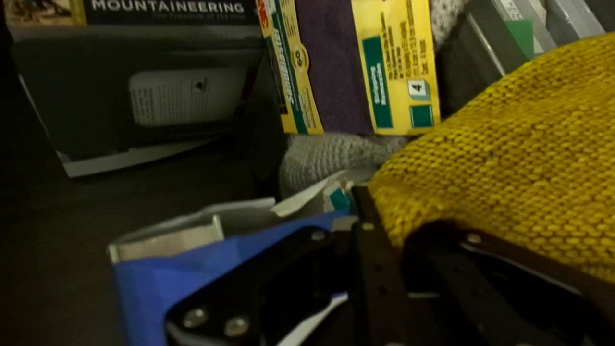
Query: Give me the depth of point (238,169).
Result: 19 inches.
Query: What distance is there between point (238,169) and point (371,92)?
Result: 11 inches.
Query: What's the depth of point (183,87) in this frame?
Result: 14 inches.
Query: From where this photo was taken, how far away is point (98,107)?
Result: 13 inches.
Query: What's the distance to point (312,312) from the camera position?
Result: 5 inches.
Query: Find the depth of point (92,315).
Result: 14 inches.
